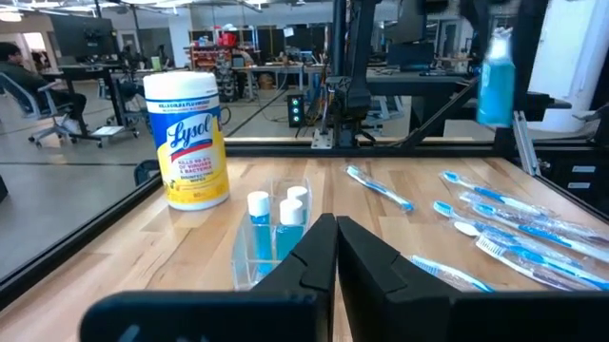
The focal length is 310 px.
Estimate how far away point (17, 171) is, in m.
2.972
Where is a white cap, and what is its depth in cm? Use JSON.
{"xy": [259, 202], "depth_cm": 32.5}
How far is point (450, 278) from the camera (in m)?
0.336
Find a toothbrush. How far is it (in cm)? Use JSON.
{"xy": [354, 171], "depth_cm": 62.6}
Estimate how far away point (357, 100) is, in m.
0.671
